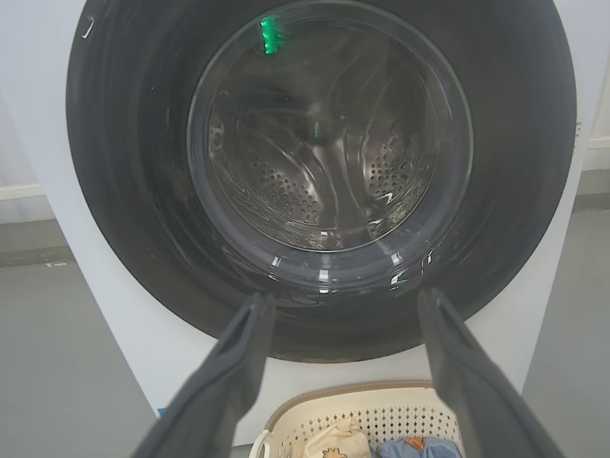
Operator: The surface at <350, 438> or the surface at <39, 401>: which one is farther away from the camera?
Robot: The surface at <39, 401>.
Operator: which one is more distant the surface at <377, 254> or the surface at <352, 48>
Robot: The surface at <377, 254>.
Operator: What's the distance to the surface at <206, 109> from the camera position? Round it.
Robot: ~37 centimetres.
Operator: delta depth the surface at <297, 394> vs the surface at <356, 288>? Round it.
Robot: ~9 centimetres.
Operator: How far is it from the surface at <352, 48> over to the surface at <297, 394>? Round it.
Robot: ~45 centimetres.
